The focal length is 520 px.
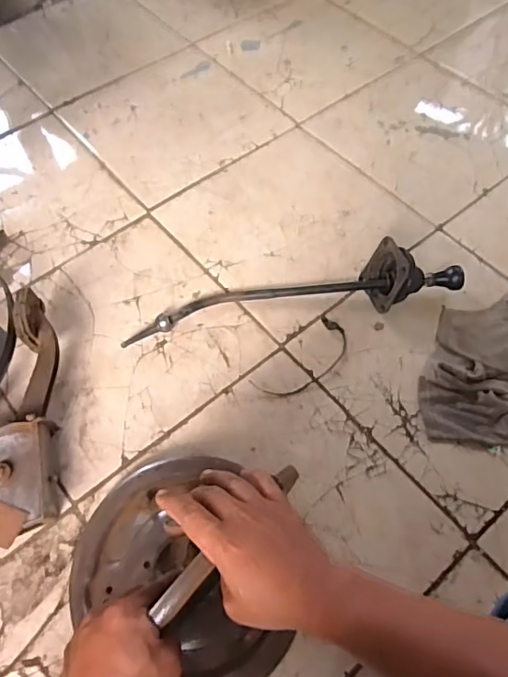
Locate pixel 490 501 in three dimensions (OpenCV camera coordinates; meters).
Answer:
(0.336, 0.232, 0.735)

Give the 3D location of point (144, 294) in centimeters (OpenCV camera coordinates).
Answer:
(-19.5, -7.8, 92.5)

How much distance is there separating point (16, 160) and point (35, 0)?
0.56 meters

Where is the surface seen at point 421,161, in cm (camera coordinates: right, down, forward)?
(34.5, -36.4, 106.5)

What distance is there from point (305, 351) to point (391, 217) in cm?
33.9

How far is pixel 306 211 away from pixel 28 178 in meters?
0.57

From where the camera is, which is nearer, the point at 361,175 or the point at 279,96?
the point at 361,175

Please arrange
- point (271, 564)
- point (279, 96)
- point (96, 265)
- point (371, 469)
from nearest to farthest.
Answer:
1. point (271, 564)
2. point (371, 469)
3. point (96, 265)
4. point (279, 96)

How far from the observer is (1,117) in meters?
1.13

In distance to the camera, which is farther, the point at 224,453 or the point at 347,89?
the point at 347,89

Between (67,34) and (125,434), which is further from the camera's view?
(67,34)

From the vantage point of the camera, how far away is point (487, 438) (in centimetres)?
77.0

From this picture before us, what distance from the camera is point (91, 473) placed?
776 millimetres

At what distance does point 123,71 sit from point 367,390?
3.043ft

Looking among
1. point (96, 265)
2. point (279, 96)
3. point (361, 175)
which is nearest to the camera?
point (96, 265)

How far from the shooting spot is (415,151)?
3.545ft

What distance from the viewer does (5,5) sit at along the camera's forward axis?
1.31 m

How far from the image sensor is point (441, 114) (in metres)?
1.11

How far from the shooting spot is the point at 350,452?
2.565 ft

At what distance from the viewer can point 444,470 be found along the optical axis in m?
0.76

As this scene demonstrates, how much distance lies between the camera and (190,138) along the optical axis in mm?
1106

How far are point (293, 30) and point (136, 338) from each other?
0.91m

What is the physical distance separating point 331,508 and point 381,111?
859 millimetres
